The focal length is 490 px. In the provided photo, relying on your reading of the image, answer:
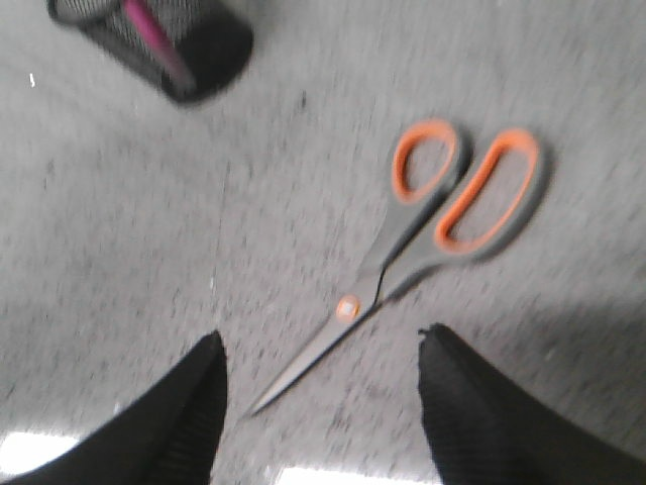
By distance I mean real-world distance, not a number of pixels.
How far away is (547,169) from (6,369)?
36.7 cm

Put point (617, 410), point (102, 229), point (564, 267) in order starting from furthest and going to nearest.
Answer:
point (102, 229) → point (564, 267) → point (617, 410)

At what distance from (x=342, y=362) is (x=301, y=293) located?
0.043 meters

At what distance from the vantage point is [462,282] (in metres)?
0.225

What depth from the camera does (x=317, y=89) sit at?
0.305m

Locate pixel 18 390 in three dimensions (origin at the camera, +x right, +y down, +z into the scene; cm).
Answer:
(-20.7, 10.6, 33.5)

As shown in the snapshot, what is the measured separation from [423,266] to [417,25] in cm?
14.8

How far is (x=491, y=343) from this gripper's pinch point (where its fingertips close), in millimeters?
118

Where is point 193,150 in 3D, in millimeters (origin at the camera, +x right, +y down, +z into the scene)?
(-91, -56, 337)

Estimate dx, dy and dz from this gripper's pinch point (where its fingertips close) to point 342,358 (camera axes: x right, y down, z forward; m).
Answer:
(0.007, 0.029, 0.122)

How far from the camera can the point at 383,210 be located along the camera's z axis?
0.256 metres

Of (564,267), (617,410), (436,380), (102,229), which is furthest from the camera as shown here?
(102,229)

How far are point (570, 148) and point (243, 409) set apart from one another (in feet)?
0.661

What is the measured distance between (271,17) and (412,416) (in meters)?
0.278

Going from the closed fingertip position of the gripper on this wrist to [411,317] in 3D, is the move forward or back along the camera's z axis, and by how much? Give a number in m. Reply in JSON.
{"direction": "forward", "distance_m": 0.113}

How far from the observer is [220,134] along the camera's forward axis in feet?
1.082

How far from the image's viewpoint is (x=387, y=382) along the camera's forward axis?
0.225 m

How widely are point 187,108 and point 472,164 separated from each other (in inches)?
8.41

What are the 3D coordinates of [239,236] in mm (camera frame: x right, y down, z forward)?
(-52, 3, 293)

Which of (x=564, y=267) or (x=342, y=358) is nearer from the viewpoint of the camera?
(x=564, y=267)

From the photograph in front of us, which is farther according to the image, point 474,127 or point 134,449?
point 474,127

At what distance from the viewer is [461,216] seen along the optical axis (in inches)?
9.25

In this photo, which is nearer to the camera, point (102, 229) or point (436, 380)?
point (436, 380)

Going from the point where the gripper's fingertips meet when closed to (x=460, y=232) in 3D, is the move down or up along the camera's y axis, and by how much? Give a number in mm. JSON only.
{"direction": "up", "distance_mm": 31}

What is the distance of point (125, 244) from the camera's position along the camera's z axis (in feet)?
1.099

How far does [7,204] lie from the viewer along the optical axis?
0.416 meters

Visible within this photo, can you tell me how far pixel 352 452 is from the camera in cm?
22.2
